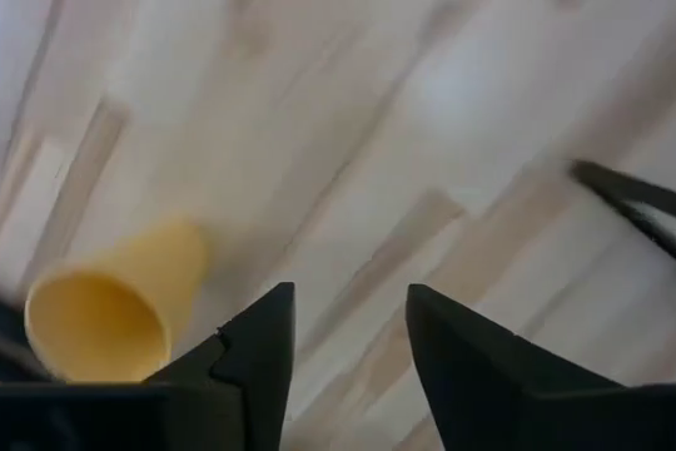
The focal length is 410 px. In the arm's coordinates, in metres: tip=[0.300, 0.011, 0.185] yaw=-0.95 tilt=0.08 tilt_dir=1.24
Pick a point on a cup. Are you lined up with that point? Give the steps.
Cup: pixel (113, 318)
Spot straight below the gripper: (342, 184)
Gap right in the picture ~ -0.150 m
Gap up in the picture ~ -0.079 m
Picture right, in the arm's axes = (cos(yaw), sin(yaw)) = (cos(-0.95), sin(-0.95)) = (0.582, -0.813)
Picture up, in the arm's axes = (-sin(yaw), cos(yaw)) = (0.813, 0.582)
Move = gap right * picture right + gap up * picture up = -0.150 * (0.582, -0.813) + (-0.079) * (0.813, 0.582) = (-0.152, 0.076) m
Goal = tip + move = (0.300, 0.011) + (-0.152, 0.076) = (0.148, 0.087) m
Length of the move = sqrt((-0.152)**2 + 0.076**2) = 0.170 m
Lined up (within 0.02 m)? 0.170 >= 0.02, so no
